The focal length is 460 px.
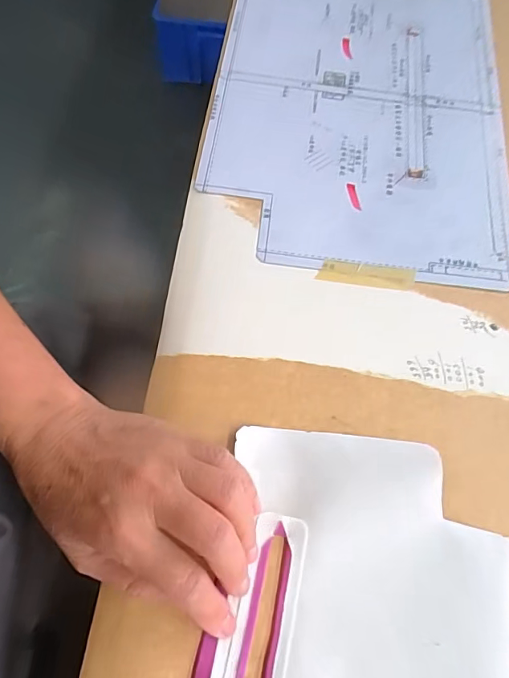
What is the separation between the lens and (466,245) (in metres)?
0.34

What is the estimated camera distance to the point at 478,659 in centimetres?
24.4

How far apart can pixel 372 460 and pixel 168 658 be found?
154 mm

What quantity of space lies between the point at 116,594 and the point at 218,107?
14.25 inches

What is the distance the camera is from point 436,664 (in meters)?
0.24

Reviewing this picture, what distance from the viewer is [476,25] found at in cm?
42.8

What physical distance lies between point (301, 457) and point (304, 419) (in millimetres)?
24

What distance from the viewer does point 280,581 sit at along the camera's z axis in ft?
0.84

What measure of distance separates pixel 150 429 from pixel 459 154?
1.043 ft

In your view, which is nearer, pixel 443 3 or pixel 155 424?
pixel 155 424

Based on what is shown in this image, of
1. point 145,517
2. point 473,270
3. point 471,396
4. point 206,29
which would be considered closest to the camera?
point 145,517

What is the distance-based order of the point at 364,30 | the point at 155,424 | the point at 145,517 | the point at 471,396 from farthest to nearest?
the point at 364,30, the point at 471,396, the point at 155,424, the point at 145,517

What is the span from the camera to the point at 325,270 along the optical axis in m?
0.33

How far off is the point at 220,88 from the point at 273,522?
341mm

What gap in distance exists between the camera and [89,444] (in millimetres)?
246

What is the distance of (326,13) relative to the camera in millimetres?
424

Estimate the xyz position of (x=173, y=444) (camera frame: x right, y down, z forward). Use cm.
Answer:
(-4.5, 5.8, 25.4)

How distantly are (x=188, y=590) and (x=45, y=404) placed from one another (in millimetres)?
124

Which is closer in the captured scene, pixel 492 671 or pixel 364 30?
pixel 492 671

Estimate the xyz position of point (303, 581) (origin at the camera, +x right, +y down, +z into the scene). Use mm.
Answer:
(27, 133, 257)

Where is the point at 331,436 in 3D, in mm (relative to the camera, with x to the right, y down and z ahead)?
(47, 60, 286)

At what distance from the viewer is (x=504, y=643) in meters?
0.25

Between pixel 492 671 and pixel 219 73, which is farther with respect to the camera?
pixel 219 73
